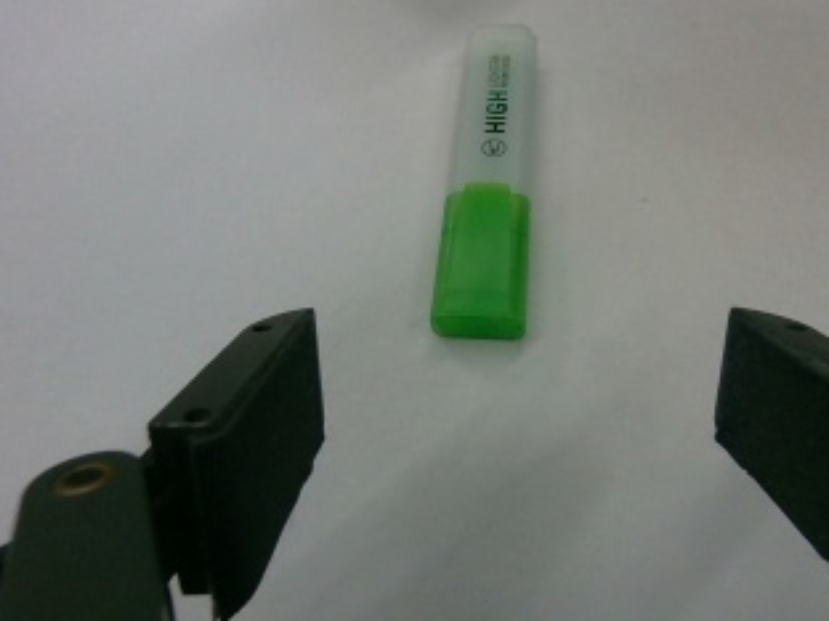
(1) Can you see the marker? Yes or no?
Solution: yes
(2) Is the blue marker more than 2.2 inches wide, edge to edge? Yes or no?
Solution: I can't answer that: there isn't a blue marker in the photo.
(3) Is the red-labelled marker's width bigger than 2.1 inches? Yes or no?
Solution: I can't see the red-labelled marker here.
